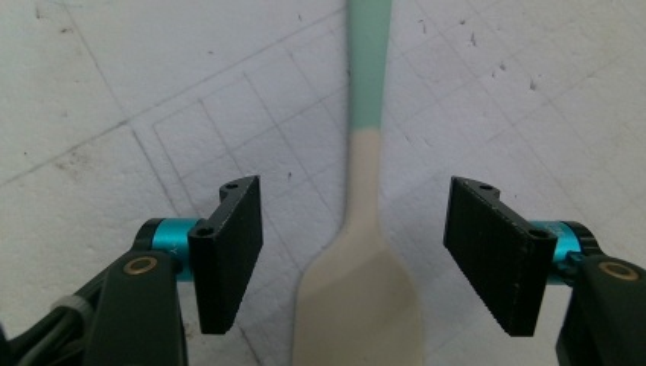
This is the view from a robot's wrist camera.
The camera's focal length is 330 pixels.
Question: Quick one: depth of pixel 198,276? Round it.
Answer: 3 inches

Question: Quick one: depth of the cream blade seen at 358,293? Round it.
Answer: 4 inches

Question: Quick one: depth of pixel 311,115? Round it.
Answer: 5 inches

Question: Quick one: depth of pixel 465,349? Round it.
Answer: 4 inches

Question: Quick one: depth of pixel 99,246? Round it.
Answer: 4 inches

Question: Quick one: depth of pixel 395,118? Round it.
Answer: 5 inches

